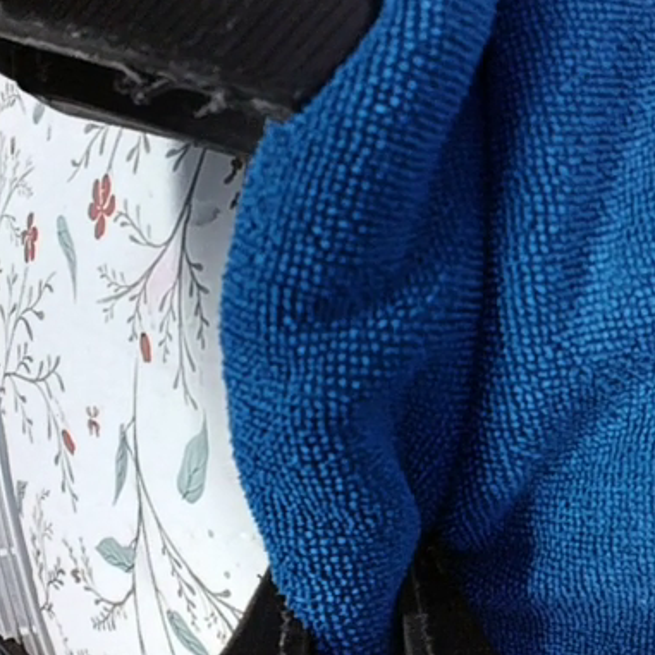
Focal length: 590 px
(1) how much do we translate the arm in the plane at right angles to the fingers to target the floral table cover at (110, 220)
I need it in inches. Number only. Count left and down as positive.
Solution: +2.8, -0.9
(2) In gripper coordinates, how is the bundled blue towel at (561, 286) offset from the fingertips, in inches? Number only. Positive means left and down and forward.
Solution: -1.1, -2.0, +0.1
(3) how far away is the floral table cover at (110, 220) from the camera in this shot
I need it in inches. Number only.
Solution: 6.5
